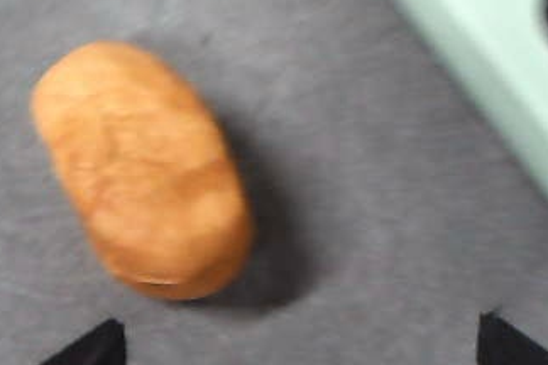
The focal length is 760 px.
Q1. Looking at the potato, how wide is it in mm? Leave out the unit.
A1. 48

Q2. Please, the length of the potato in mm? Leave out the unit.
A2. 89

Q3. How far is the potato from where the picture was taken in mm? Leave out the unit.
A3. 223

